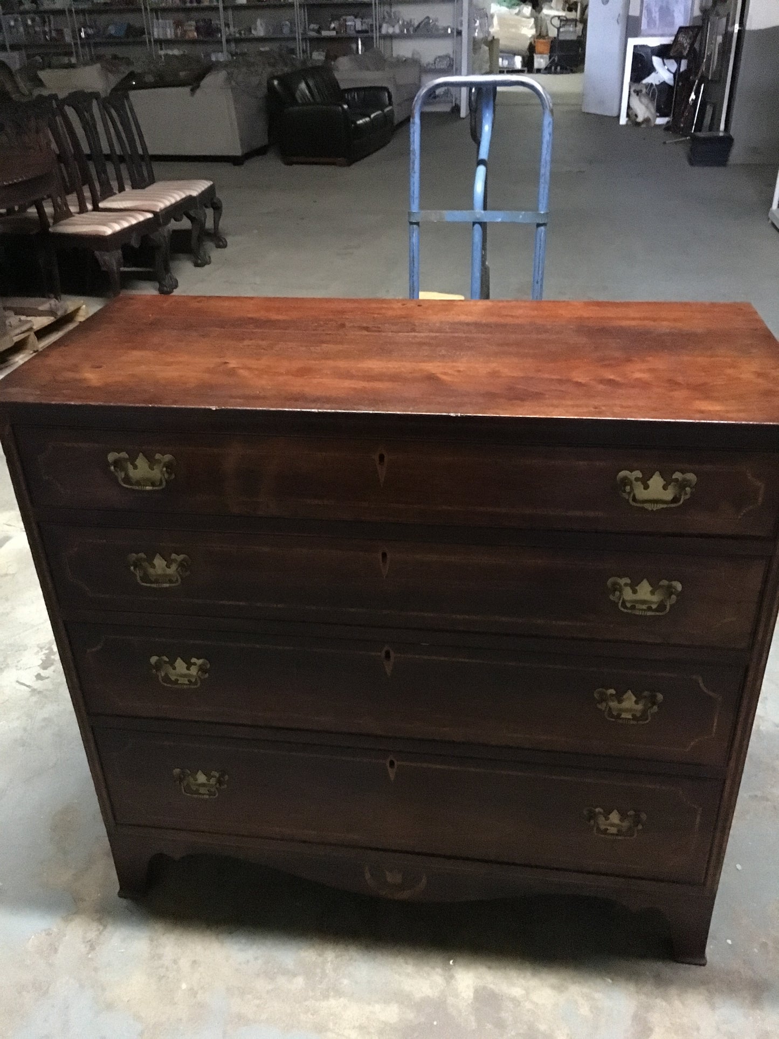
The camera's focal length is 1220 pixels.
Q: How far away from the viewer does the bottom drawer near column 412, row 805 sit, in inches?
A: 76.7 in
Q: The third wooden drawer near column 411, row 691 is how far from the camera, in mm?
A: 1857 mm
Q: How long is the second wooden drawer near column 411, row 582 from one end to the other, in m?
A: 1.018 m
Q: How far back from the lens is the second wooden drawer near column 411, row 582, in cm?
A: 177.7 cm
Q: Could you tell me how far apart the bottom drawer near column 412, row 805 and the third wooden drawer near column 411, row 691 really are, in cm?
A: 21.5 cm
